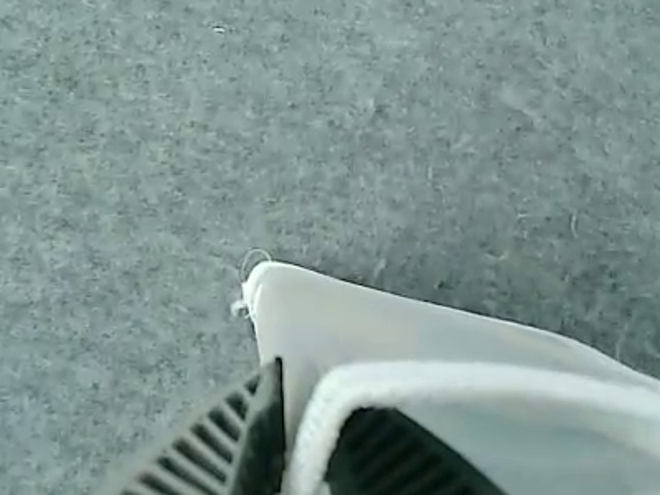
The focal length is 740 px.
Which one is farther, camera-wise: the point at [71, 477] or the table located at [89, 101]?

the table located at [89, 101]

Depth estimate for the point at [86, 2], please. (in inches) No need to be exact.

15 inches

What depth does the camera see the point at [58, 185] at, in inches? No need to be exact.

13 inches

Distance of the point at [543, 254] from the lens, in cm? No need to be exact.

35 centimeters

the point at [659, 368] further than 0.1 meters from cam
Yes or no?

yes

